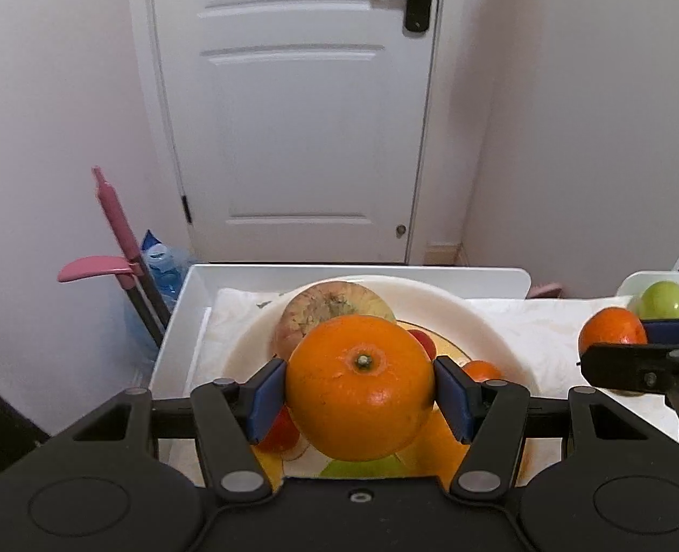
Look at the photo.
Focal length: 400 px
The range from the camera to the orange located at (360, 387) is thirteen centimetres.
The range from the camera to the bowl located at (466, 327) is twenty-eight centimetres.
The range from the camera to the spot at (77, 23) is sixty-one centimetres.
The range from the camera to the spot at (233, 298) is thirty-one centimetres.
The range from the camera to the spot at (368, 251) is one hundred forty-three centimetres.
